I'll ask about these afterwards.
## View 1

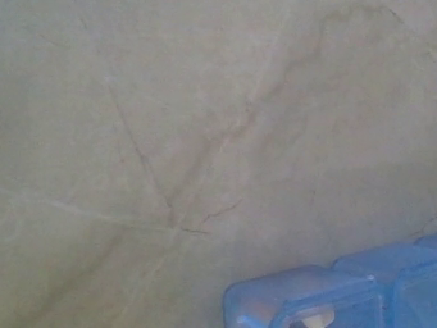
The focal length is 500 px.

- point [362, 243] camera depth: 4.8in
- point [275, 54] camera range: 4.2in
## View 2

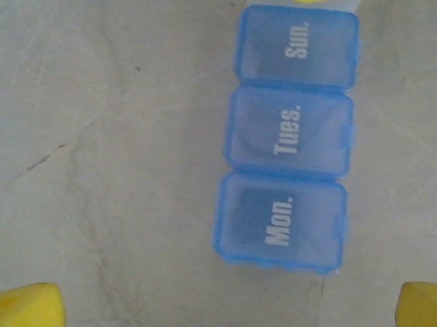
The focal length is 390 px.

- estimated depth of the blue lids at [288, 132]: 4.8in
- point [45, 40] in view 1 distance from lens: 3.4in
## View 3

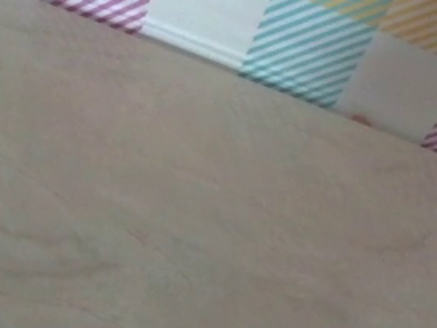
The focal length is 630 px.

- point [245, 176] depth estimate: 17.4in
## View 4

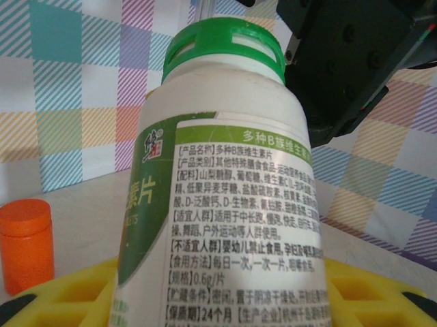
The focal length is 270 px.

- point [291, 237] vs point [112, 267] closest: point [291, 237]
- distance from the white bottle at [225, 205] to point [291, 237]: 0.6in
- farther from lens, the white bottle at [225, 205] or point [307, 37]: point [307, 37]
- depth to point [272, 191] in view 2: 4.8in
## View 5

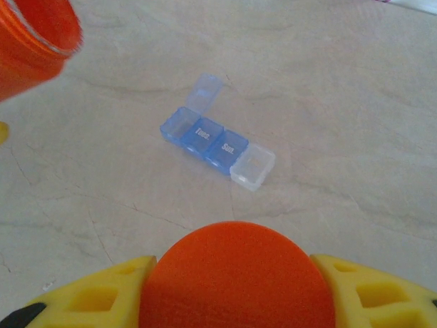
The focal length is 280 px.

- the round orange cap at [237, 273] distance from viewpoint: 2.8in
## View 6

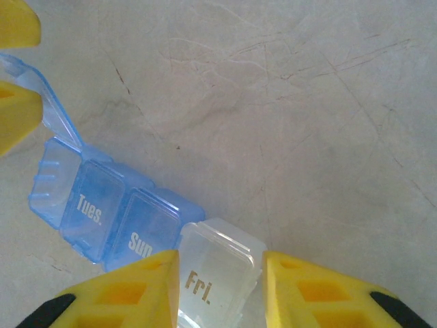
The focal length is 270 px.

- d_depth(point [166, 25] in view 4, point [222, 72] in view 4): 23.7in
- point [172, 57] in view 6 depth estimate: 5.0in
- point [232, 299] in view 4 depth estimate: 1.9in
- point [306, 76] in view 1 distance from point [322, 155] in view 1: 0.7in
